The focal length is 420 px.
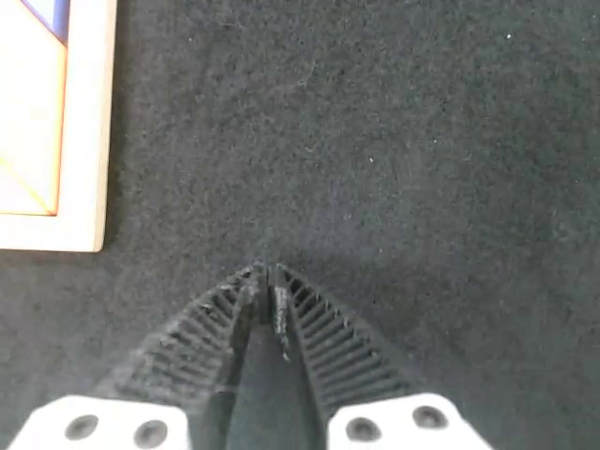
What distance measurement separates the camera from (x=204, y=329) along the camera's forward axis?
10.0cm

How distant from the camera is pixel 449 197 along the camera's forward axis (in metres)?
0.15

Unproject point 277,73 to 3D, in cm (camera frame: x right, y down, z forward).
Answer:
(-0.6, -5.0, 14.6)

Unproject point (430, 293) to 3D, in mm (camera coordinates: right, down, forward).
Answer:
(47, 26, 148)

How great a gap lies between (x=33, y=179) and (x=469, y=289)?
0.15m

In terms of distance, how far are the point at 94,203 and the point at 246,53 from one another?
0.07 metres

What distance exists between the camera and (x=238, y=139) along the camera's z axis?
0.14m

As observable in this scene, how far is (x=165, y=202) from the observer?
142mm

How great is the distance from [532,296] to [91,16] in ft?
0.58

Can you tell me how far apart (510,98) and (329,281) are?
91 millimetres

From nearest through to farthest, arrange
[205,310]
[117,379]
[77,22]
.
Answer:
[117,379] < [205,310] < [77,22]

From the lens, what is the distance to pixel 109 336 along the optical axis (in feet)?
0.46

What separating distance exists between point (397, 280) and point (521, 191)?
55mm

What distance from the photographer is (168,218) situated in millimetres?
142

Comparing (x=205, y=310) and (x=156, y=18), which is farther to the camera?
(x=156, y=18)

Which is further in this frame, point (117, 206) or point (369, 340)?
point (117, 206)

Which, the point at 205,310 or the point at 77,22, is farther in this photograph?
the point at 77,22

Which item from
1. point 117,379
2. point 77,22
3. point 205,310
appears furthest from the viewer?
point 77,22

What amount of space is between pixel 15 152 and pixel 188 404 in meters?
0.11

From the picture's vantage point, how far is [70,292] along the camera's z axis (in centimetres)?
14.0

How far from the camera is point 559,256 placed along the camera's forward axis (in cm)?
15.2

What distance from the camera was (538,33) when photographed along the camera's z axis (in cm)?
15.3

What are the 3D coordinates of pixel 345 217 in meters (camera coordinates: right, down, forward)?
(0.018, 0.000, 0.146)
